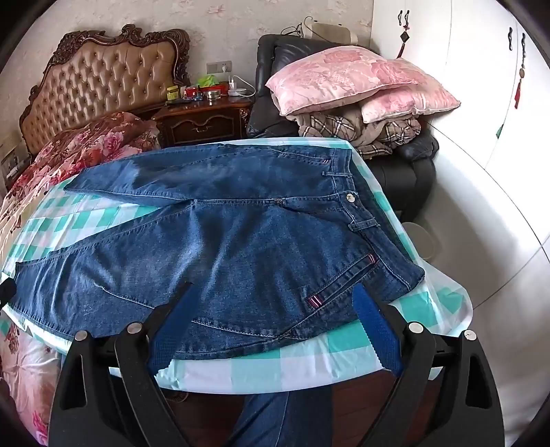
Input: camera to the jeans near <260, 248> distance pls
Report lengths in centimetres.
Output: Approx. 29.0 centimetres
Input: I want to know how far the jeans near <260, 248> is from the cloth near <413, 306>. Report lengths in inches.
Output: Approx. 9.1 inches
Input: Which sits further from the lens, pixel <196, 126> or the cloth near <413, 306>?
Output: Pixel <196, 126>
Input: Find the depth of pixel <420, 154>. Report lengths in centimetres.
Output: Approx. 74.6 centimetres
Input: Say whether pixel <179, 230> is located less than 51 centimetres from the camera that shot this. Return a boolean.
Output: True
